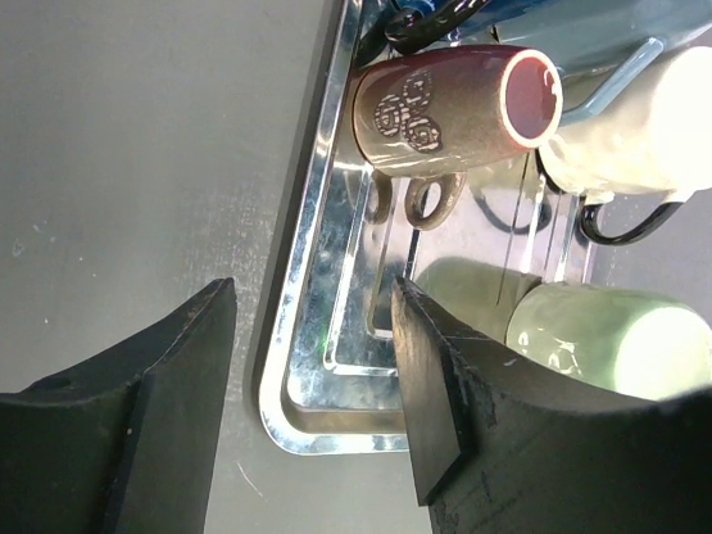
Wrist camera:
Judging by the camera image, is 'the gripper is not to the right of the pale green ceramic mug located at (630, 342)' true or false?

true

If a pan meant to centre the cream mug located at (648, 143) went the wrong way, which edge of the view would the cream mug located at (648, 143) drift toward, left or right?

right

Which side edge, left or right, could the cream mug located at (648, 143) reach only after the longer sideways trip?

left

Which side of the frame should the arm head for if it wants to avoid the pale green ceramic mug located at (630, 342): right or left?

left

